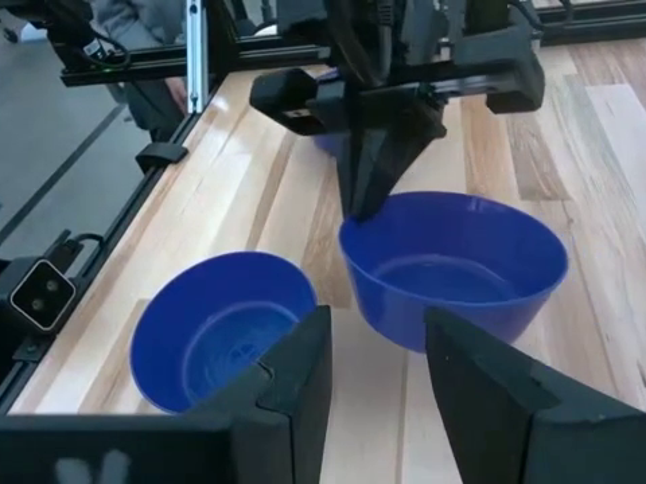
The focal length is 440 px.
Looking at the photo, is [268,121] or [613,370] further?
[268,121]

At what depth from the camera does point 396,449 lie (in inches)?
9.54

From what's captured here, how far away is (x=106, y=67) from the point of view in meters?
0.670

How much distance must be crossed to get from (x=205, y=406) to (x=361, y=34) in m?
0.232

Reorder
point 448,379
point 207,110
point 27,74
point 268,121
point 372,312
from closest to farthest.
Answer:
1. point 448,379
2. point 372,312
3. point 268,121
4. point 207,110
5. point 27,74

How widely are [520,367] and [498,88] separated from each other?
0.209 metres

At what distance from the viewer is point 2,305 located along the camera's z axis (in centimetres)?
31.1

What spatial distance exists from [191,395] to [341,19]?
242 millimetres

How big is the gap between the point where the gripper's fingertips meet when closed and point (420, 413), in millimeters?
173

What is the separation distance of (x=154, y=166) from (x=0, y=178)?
203.2 cm

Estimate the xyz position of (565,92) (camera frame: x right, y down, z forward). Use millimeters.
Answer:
(260, -160, 457)

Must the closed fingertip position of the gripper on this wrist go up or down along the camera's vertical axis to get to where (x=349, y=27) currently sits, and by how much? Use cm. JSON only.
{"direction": "up", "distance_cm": 13.3}

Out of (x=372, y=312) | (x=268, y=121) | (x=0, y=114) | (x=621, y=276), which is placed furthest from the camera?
(x=0, y=114)

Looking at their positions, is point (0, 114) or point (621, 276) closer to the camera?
point (621, 276)

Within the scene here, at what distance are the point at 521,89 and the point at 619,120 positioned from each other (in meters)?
0.253

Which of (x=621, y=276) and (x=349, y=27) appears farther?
(x=621, y=276)

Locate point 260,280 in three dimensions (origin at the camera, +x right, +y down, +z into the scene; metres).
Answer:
(-0.045, 0.028, 0.318)

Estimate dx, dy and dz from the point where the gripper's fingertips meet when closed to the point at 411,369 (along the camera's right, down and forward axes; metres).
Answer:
(0.042, 0.061, 0.166)

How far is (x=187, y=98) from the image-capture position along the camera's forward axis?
22.98 inches

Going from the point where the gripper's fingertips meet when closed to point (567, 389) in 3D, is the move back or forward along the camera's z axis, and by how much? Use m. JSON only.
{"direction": "back", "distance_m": 0.045}

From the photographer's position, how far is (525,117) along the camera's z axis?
0.438m

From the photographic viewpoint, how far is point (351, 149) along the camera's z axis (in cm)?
26.8

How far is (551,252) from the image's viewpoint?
0.228 m

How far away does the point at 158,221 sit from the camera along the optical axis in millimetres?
424

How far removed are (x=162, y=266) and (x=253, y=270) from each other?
4.32 inches

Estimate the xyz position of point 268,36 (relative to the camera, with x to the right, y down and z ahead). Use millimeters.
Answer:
(-80, -302, 647)

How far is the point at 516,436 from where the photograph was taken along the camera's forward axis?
2.45 inches
